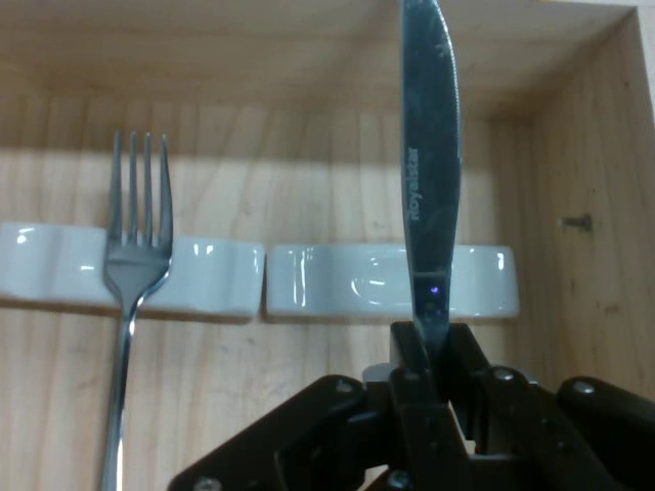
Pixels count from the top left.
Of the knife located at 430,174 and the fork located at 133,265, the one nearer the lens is the knife.
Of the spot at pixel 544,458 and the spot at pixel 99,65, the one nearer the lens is the spot at pixel 544,458.
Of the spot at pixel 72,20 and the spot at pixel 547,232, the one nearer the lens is the spot at pixel 72,20.
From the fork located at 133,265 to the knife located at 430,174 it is 14.9 centimetres.
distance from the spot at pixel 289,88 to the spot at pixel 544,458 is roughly 22.2 centimetres
